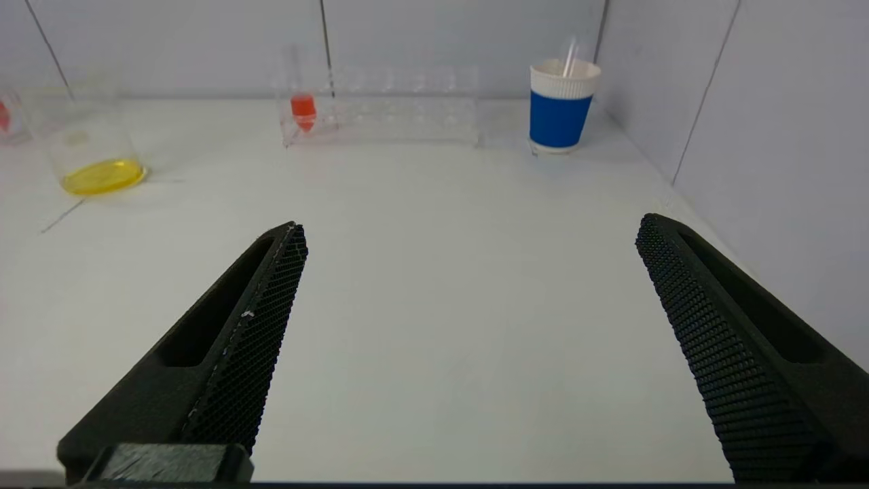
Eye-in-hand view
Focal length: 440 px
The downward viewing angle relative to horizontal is 36 degrees.
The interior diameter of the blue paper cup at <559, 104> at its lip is 7 centimeters.
